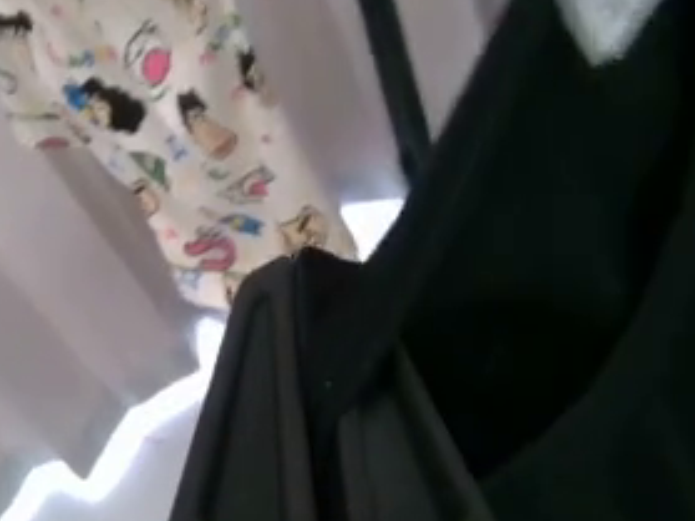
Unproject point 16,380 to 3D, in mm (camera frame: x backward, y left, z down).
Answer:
(-1225, 534, 193)

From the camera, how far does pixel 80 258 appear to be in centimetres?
122.2

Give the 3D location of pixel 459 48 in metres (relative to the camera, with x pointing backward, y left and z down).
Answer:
(-1.612, -0.204, -0.401)

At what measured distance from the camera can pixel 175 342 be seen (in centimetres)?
140.3

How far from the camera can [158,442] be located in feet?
4.444

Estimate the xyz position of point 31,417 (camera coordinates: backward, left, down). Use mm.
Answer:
(-1265, 526, 262)

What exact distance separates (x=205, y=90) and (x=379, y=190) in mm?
1060

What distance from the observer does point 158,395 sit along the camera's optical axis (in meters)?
1.412

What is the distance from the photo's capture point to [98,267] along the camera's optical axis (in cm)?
124.9

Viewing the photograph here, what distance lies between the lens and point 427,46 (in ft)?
5.090

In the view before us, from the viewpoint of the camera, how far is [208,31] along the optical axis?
1.652 ft

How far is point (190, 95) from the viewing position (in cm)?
56.8

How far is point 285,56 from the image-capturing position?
1.338 meters
